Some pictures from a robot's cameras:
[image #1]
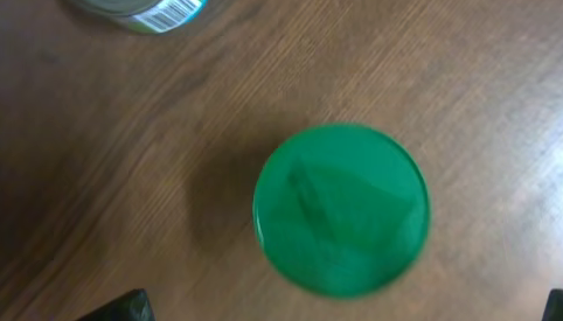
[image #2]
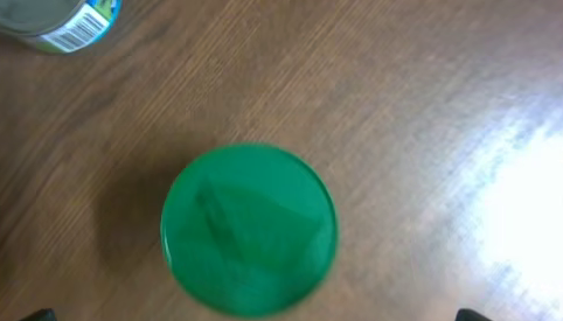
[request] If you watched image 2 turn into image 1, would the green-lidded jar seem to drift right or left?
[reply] right
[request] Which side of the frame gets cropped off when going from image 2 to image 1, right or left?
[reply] right
